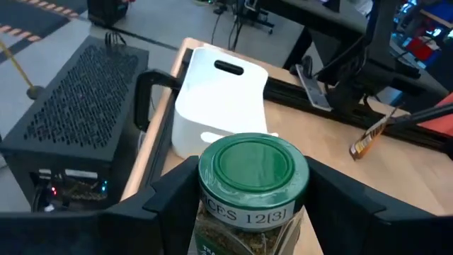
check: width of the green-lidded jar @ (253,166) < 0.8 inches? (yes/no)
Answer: no
